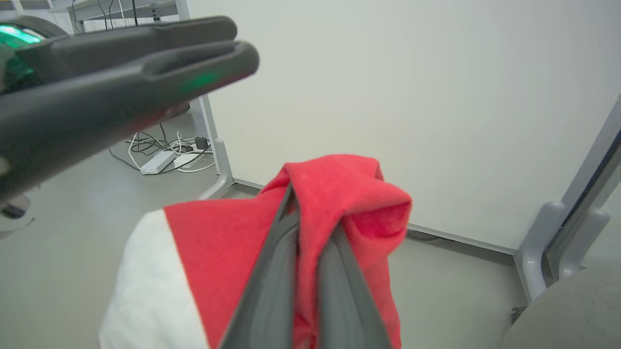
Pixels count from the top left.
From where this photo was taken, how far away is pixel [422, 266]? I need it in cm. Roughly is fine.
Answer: 65 cm.
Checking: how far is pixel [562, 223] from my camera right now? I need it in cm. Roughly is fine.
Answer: 51 cm.
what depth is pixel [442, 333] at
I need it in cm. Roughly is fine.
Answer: 50 cm.
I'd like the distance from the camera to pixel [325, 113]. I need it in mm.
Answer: 626 mm.
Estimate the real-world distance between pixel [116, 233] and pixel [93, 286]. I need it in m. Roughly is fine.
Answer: 0.22 m.
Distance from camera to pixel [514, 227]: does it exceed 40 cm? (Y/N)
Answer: Y.
